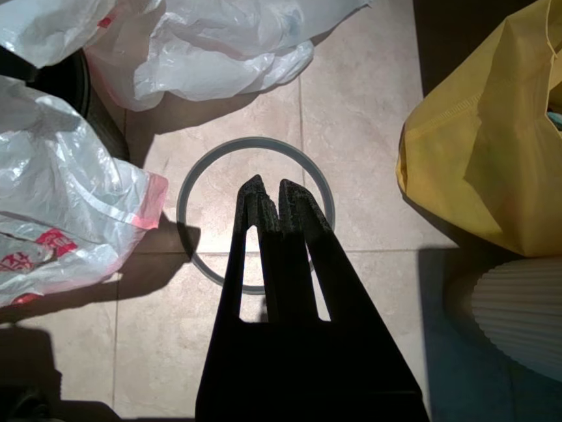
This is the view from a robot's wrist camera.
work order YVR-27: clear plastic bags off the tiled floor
What distance is the bin @ (x=86, y=102) from the camera at? Give it in inches. No need to be exact.
16 in
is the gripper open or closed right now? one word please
closed
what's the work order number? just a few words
work order YVR-27
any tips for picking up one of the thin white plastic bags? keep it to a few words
pinch gently, avoid tearing it
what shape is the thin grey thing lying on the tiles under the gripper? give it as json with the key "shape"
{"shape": "ring"}
